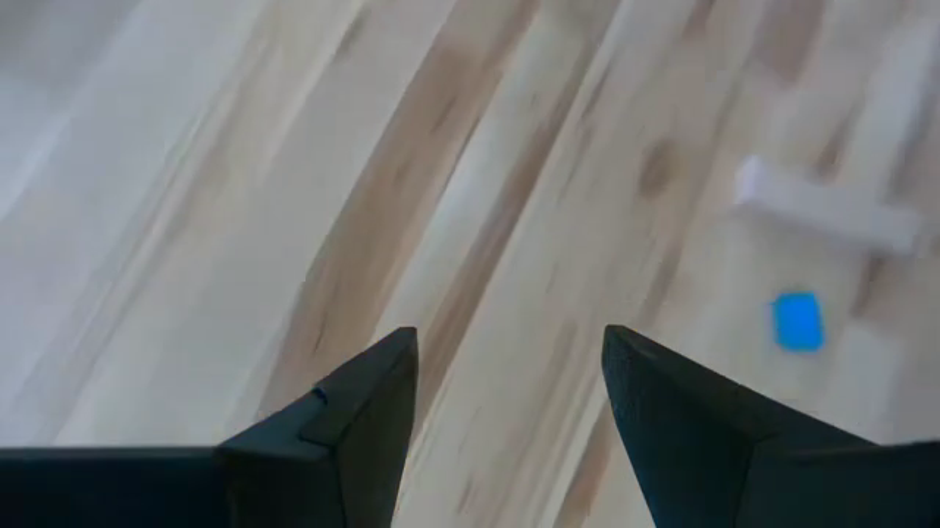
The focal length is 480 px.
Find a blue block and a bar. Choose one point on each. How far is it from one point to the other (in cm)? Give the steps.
Blue block: at (796, 319), depth ≈ 28.5 cm
Bar: at (823, 206), depth ≈ 30.1 cm
Gap in the image plane ≈ 7.6 cm
Depth gap = 30.1 - 28.5 = 1.6 cm
Straight-line distance = √(gap in the image plane² + depth gap²) = √(7.6² + 1.6²) = 7.8 cm
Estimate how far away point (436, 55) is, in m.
0.270
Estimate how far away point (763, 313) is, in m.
0.292
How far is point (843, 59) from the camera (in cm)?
32.2
